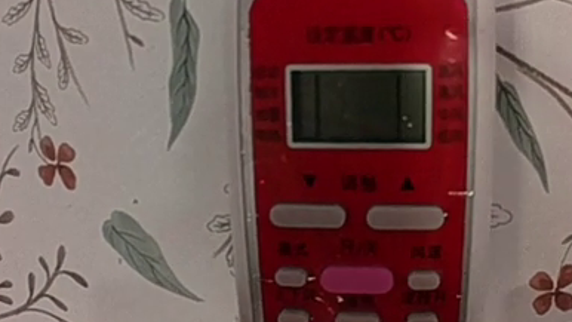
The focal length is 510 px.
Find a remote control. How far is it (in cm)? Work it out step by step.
Location: (362, 48)
Edge pixels: (233, 203), (489, 203)
Size in the image = 489 - 233 = 256 px
Actual size ≈ 5.1 cm
Depth = focal length · actual size / size in the image = 510 · 5.1 / 256 = 10.2 cm
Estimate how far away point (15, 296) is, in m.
0.124
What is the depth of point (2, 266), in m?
0.124
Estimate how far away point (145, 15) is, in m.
0.113
